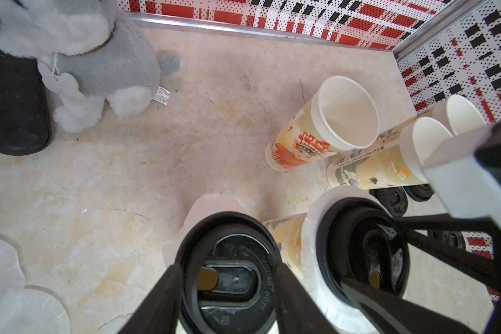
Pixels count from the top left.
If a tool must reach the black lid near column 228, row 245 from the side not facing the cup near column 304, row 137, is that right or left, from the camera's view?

left

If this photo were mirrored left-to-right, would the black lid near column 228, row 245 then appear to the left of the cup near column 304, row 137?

no

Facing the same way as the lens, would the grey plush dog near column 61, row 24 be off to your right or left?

left

